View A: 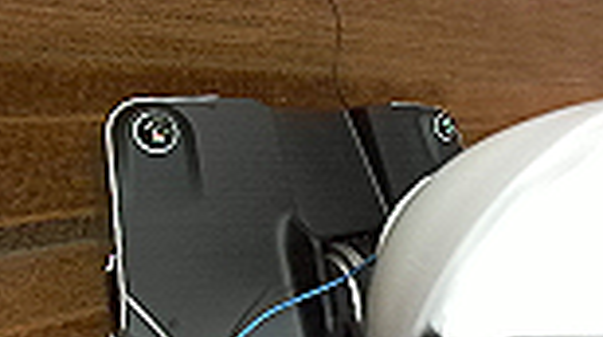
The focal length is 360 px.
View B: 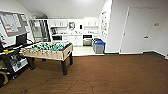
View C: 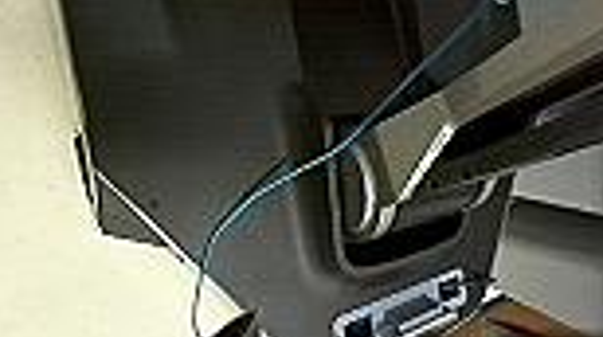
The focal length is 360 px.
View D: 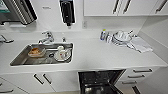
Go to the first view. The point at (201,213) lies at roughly 45.1 cm from the camera.
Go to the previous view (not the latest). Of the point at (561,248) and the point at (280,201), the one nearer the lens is the point at (280,201).
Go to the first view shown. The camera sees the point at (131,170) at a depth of 43.6 cm.
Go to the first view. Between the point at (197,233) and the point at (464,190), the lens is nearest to the point at (464,190).
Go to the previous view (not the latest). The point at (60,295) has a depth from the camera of 60.2 cm.
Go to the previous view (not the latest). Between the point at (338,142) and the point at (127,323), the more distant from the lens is the point at (127,323).
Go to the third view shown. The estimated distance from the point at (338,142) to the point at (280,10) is 16.5 cm.
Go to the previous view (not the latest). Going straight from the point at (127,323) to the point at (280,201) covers 46.4 cm.
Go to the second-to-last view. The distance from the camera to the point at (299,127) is 39.0 cm.
